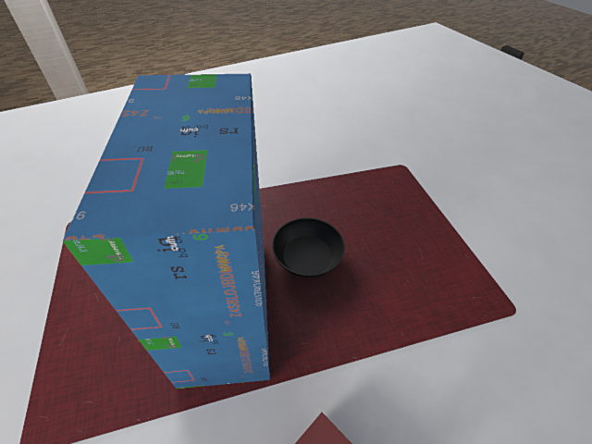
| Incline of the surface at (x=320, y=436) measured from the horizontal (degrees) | 0 |
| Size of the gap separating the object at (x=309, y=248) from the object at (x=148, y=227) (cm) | 0.9 |
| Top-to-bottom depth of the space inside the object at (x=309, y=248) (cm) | 1.8 |
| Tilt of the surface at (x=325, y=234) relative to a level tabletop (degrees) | 54 |
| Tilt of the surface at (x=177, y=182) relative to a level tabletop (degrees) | 0 |
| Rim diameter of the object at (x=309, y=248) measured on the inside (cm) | 7.3 |
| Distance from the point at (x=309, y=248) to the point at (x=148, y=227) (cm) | 24.9 |
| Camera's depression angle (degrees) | 48 |
